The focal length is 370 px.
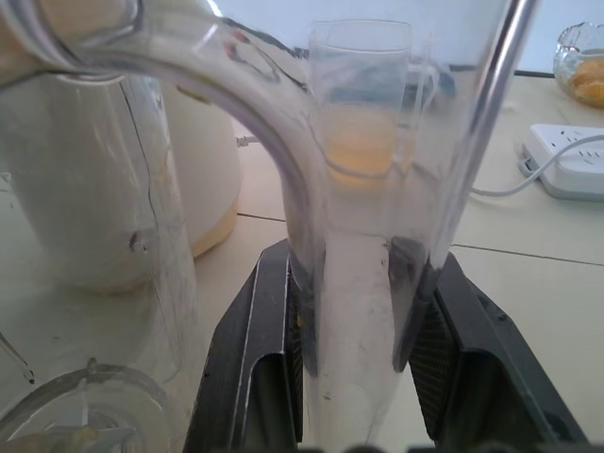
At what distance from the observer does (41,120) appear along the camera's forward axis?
0.239 ft

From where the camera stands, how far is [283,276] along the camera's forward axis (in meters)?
0.070

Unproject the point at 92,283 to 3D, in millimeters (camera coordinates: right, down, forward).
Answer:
(-70, 19, 125)

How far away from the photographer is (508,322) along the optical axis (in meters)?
0.068

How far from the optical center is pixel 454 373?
62 mm

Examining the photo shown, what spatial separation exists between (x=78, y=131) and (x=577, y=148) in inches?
13.77

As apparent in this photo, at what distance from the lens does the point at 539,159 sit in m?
0.301

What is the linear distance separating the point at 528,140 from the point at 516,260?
0.132 metres

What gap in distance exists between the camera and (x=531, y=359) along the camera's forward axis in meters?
0.062

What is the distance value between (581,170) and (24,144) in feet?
1.136

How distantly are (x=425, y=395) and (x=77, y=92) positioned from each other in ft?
0.290

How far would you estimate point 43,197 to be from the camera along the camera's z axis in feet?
0.343

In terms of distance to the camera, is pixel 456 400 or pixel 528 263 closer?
pixel 456 400

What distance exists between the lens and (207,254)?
9.35 inches

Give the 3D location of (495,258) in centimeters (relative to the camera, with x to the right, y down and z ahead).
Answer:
(12.8, 2.1, 24.0)

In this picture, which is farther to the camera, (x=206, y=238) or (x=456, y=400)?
(x=206, y=238)

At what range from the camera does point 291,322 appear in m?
0.065

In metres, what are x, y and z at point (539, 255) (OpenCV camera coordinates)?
(0.158, 0.019, 0.242)

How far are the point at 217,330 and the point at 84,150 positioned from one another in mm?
52

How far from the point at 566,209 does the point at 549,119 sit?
16.6cm
